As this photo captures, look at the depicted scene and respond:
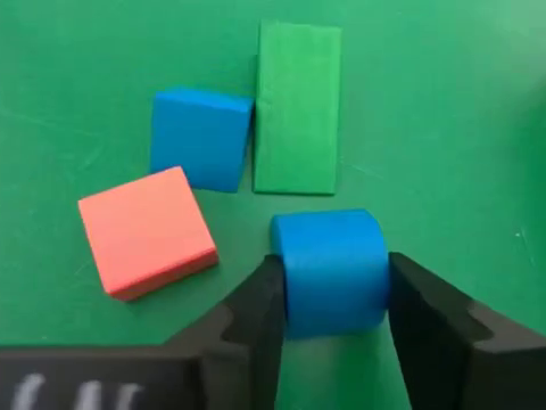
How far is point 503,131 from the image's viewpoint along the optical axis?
14.4cm

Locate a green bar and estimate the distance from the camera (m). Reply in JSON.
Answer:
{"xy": [297, 107], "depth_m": 0.128}

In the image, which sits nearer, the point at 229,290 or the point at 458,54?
the point at 229,290

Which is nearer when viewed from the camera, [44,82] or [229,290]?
[229,290]

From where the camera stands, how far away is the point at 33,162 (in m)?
0.126

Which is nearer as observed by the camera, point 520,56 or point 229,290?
point 229,290

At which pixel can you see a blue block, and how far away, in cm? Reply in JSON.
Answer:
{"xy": [328, 271], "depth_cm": 9.7}

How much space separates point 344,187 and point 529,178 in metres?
0.074

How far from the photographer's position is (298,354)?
0.350ft

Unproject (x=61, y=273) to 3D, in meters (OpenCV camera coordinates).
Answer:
(-0.063, 0.020, 0.112)

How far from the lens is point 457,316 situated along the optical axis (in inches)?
2.59

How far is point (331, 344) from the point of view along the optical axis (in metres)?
0.109

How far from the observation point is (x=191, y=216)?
10.4 cm

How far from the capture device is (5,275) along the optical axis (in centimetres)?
11.1

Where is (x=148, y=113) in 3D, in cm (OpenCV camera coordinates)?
(-4.5, -3.3, 13.6)

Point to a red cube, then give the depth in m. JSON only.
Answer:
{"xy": [146, 231], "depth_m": 0.102}

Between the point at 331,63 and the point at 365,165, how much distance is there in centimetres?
3.8

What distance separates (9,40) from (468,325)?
0.179 m

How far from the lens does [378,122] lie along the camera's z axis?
0.141 metres

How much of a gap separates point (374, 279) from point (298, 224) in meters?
0.026
